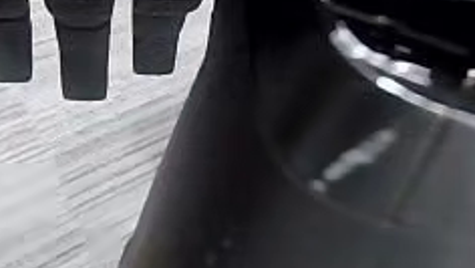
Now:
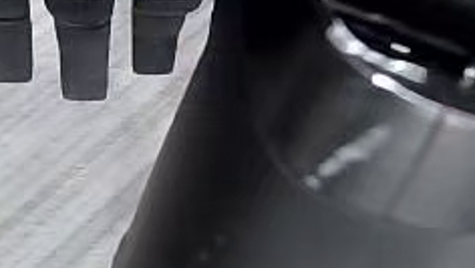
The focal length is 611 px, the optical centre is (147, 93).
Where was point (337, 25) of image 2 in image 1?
on the gripper
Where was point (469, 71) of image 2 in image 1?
on the gripper
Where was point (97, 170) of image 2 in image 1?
out of view
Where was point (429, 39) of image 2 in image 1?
on the gripper
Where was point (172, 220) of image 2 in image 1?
on the gripper
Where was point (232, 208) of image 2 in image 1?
on the gripper
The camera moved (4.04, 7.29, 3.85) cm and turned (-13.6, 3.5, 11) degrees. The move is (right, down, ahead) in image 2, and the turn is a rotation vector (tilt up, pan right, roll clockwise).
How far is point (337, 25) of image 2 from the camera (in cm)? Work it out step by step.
Same point in image 1: it moves with the camera, so can't triangulate
Estimated depth ≈ 5.7 cm
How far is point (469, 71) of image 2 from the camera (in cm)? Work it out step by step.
Same point in image 1: it moves with the camera, so can't triangulate
Estimated depth ≈ 5.9 cm
